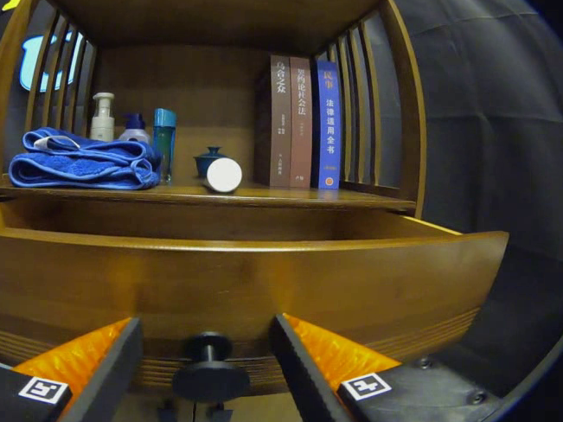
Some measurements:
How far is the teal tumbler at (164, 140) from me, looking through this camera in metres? 0.437
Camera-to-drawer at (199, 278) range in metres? 0.138
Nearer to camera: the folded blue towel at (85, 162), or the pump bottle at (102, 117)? folded blue towel
